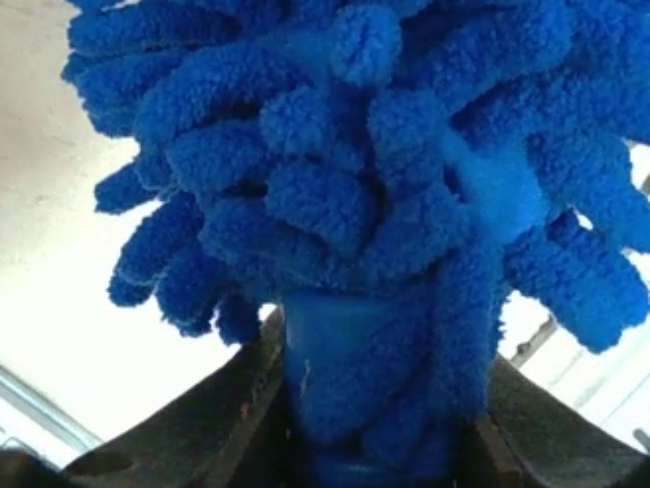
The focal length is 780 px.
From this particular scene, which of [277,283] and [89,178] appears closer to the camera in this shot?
[277,283]

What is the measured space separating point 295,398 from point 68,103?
0.186m

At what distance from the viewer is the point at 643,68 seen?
0.295 feet

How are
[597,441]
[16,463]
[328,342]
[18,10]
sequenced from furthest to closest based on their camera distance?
1. [18,10]
2. [328,342]
3. [597,441]
4. [16,463]

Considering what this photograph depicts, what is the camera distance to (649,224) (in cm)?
10.2

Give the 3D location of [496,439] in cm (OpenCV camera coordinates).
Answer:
(1.8, 2.1, 8.3)

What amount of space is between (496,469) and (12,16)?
0.767 feet

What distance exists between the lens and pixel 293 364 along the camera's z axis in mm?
106

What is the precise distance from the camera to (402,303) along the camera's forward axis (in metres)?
0.098

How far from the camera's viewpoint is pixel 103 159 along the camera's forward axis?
0.264 m

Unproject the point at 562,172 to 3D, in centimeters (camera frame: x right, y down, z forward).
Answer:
(3.1, -0.9, 9.9)

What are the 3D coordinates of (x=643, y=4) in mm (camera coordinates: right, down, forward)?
(38, -29, 90)

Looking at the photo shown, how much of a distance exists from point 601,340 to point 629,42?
0.039 metres

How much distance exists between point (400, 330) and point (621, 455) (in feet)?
0.103

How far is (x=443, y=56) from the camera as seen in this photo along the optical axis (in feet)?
0.291

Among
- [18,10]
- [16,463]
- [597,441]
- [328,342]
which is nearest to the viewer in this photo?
[16,463]

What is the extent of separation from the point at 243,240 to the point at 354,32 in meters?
0.030

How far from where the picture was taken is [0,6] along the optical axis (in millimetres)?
252

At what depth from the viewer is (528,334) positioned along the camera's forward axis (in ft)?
0.962

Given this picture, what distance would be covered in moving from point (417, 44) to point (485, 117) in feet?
0.039

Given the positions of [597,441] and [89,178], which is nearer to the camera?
[597,441]

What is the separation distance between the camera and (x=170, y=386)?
0.920 ft
